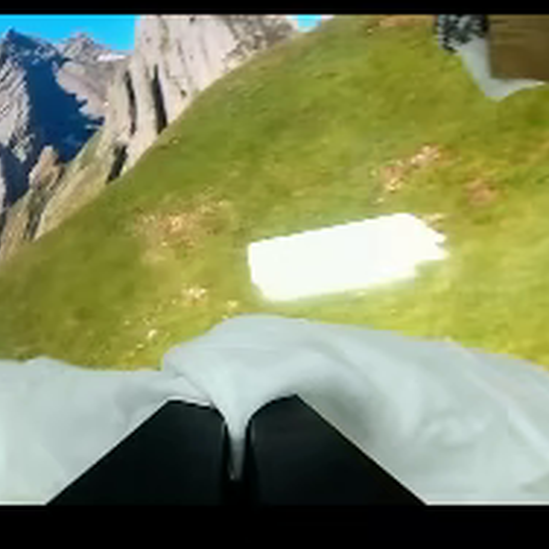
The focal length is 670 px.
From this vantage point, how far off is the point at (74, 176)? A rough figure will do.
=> approximately 27 in
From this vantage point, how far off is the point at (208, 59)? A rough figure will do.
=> approximately 27 in
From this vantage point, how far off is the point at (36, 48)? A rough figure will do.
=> approximately 29 in
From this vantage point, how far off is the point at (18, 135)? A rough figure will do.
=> approximately 28 in
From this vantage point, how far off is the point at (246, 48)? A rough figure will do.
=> approximately 27 in
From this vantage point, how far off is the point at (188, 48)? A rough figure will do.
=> approximately 28 in
